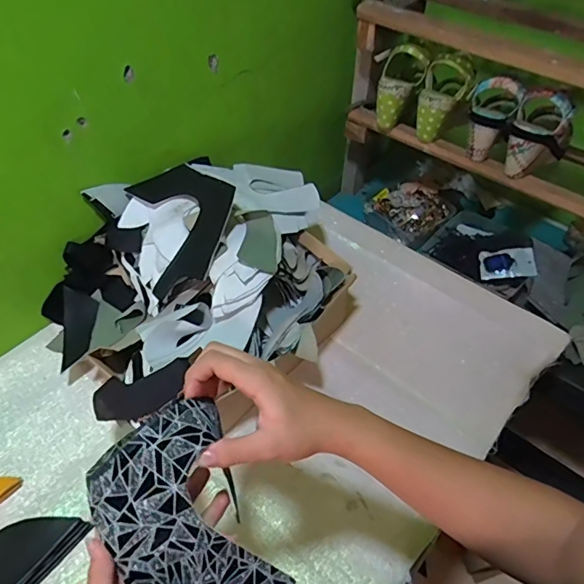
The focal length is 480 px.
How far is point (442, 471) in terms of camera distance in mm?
366

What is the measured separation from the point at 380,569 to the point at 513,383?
12.96 inches

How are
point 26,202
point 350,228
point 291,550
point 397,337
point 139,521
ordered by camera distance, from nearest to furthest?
point 139,521 < point 291,550 < point 26,202 < point 397,337 < point 350,228

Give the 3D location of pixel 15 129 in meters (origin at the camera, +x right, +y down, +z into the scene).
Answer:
(-0.326, -0.191, 0.570)

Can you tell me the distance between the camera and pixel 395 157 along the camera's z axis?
4.588 ft

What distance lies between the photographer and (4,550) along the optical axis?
52.0 cm

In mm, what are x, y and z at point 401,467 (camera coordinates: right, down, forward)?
(82, 132, 365)

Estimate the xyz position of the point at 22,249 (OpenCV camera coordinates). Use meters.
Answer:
(-0.363, -0.057, 0.651)

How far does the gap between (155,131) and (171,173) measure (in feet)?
0.215

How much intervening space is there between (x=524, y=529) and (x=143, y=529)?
0.866ft

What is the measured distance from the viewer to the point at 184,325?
61.0 centimetres

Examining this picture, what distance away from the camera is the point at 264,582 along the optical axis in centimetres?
37.1

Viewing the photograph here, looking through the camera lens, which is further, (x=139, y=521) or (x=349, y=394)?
(x=349, y=394)

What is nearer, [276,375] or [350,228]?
[276,375]

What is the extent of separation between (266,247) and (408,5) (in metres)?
0.655

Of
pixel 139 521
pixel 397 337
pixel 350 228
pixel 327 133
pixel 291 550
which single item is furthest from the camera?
pixel 327 133

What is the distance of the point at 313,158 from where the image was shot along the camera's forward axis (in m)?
1.079

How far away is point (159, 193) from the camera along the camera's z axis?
71.5 cm

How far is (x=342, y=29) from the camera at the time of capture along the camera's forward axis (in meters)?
0.960

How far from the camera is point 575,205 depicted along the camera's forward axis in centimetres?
80.9

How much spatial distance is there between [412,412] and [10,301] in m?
0.586

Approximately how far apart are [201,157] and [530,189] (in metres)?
0.571

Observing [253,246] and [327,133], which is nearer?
[253,246]
